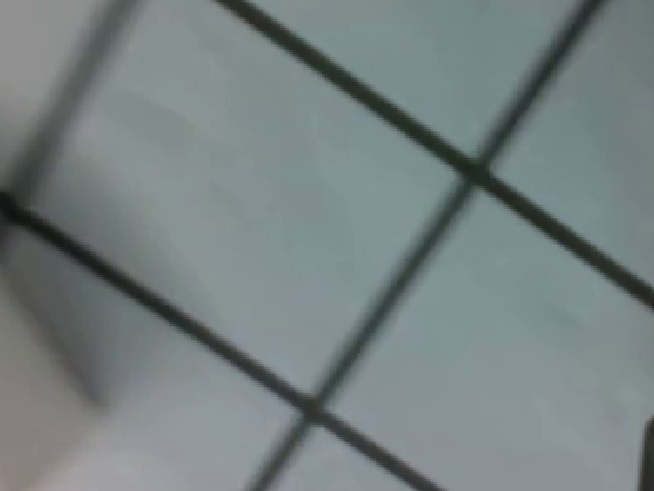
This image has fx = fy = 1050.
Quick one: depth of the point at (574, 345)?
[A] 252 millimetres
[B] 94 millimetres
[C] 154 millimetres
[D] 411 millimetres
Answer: [C]
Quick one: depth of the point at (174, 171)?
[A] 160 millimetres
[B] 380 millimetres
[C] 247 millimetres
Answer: [A]
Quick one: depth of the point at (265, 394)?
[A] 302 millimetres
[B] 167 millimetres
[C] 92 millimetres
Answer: [B]
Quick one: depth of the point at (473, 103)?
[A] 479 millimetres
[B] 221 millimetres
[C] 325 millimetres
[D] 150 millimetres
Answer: [D]
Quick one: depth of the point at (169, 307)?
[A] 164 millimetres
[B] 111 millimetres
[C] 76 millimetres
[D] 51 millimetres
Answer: [A]
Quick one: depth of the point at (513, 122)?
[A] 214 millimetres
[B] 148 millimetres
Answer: [B]
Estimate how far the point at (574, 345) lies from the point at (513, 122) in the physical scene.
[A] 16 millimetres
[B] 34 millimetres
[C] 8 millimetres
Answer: [B]
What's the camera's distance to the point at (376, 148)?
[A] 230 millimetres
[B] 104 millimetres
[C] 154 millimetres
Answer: [C]
